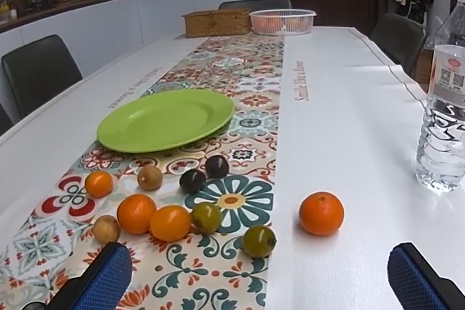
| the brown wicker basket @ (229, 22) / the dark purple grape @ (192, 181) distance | 978 millimeters |
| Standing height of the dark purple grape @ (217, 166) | 21 millimeters |
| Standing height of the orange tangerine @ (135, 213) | 33 millimeters |
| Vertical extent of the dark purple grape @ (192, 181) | 22 millimeters |
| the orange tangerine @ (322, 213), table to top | 32 millimeters |
